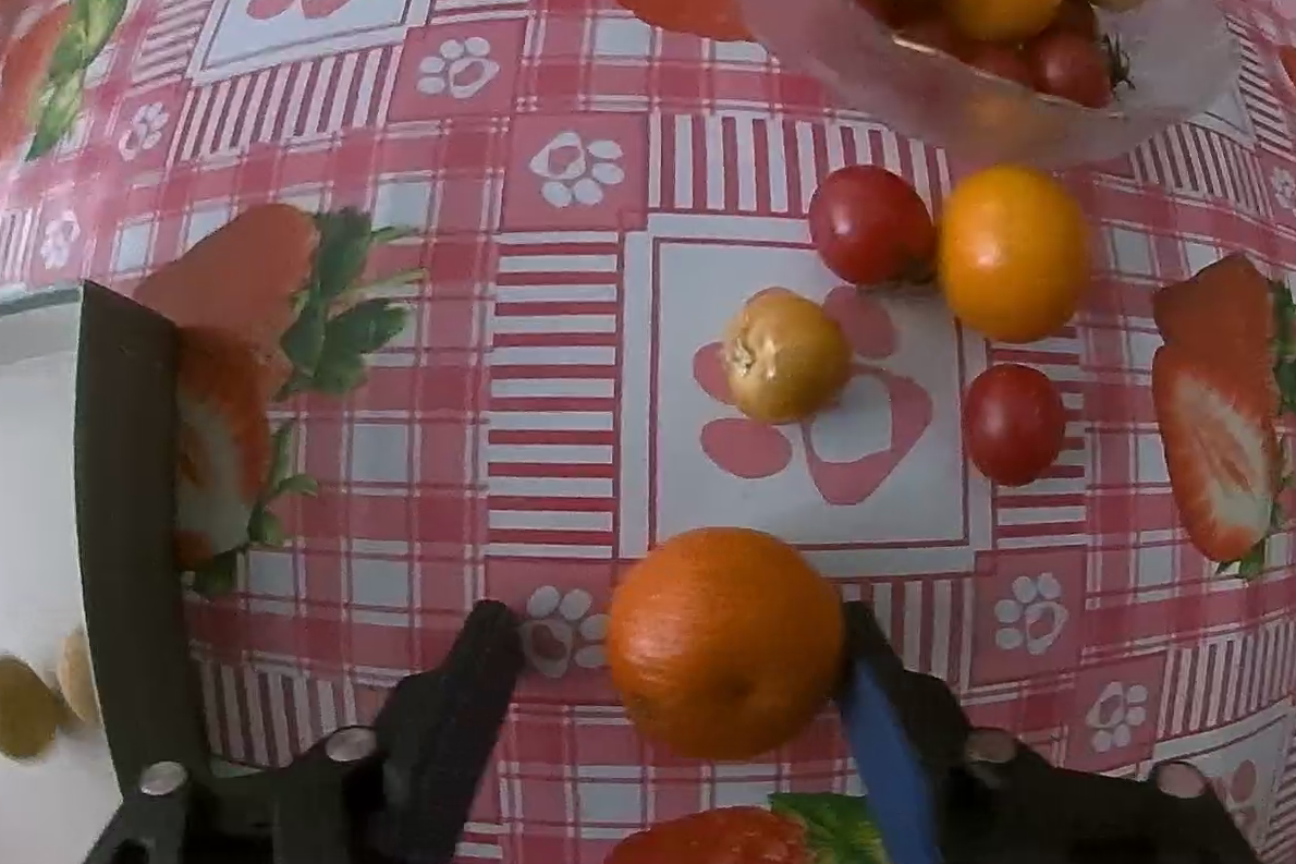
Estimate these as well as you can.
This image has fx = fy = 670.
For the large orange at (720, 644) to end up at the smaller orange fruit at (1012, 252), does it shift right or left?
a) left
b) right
b)
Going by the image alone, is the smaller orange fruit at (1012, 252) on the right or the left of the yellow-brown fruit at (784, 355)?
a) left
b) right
b)
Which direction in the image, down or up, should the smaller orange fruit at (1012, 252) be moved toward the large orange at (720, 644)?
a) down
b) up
a)
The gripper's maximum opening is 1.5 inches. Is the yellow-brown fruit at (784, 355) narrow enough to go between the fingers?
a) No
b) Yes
b)
